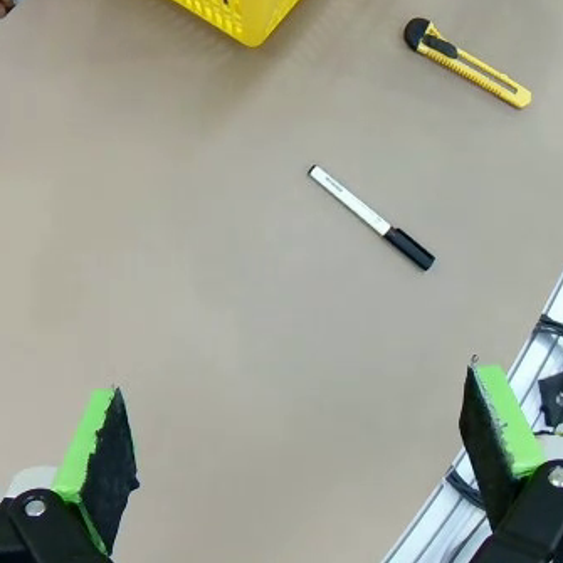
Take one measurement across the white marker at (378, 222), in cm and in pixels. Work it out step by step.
True span: about 13.6 cm
Edge pixels: (311, 169), (430, 264)
Span in the image = sqrt((430 - 311)^2 + (264 - 169)^2) = 152 px
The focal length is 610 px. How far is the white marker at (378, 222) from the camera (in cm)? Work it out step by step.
Distance = focal length * true span / span in the image = 610 * 13.6 / 152 = 54.6 cm
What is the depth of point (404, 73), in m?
0.572
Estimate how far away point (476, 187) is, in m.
0.546
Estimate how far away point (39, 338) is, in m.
0.494
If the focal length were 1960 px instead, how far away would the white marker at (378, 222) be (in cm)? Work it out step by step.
Distance = focal length * true span / span in the image = 1960 * 13.6 / 152 = 175.4 cm
